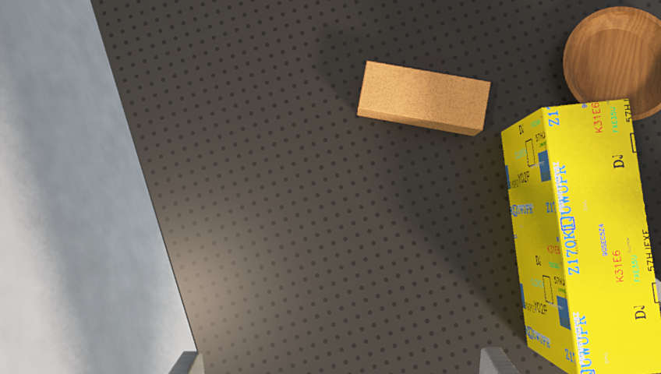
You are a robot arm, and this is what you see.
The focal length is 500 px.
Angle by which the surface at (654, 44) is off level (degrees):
35 deg
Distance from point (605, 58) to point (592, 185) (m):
0.159 meters
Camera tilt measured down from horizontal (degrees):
85 deg
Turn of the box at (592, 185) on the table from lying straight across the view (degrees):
84 deg
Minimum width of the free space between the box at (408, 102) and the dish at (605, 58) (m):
0.066 meters
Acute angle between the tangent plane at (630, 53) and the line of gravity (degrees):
90 deg
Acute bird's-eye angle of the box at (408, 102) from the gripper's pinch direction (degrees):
12 deg
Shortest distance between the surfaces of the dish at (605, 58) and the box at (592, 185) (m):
0.014 meters
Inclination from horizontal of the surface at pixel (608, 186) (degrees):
0 deg
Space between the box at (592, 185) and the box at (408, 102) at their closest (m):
0.022 meters
